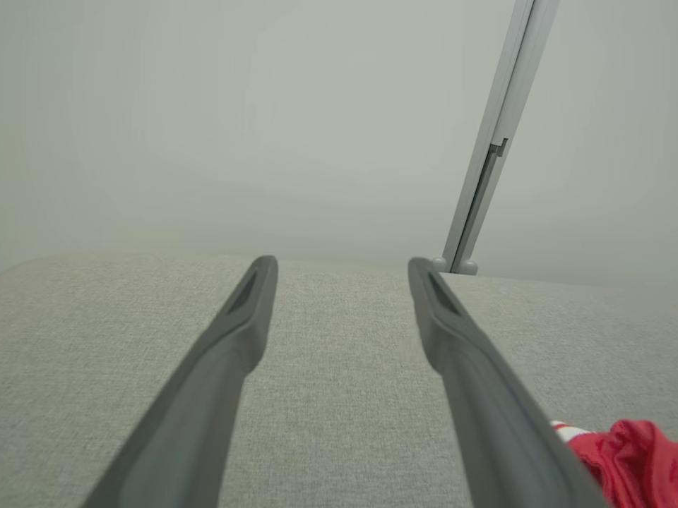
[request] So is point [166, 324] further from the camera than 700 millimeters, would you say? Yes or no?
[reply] no
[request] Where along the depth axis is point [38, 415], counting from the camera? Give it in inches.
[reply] 8.5 inches
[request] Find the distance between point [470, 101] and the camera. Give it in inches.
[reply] 23.5 inches
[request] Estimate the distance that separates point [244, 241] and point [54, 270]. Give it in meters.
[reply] 0.371 meters
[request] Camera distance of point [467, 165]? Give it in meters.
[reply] 0.651 meters
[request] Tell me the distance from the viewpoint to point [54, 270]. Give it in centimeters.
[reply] 37.4 centimeters
